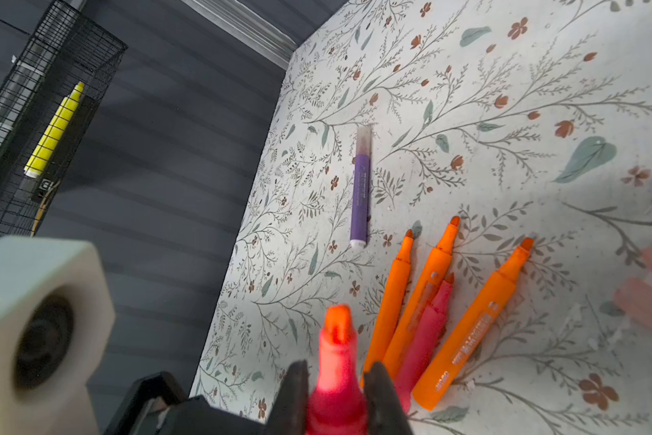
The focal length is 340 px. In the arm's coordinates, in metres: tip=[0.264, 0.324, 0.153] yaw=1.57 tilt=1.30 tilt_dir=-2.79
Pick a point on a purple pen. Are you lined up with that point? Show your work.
Purple pen: at (359, 196)
Spot straight below the gripper: (343, 383)
Gap right in the image: about -0.120 m, ignoring height (the point only appears right of the landing spot because of the viewpoint)
Gap up in the image: about 0.189 m
Image right, in the arm's axes = (cos(yaw), sin(yaw)) = (cos(1.57), sin(1.57)) = (0.001, 1.000)
Image up, in the arm's axes = (-sin(yaw), cos(yaw)) = (-1.000, 0.001)
Move = gap right * image right + gap up * image up = -0.120 * (0.001, 1.000) + 0.189 * (-1.000, 0.001) = (-0.189, -0.120) m
Target = tip + move = (0.264, 0.324) + (-0.189, -0.120) = (0.075, 0.204) m
Distance to move = sqrt((-0.189)^2 + (-0.120)^2) = 0.224 m
Lined up (within 0.02 m)? 0.224 >= 0.02, so no
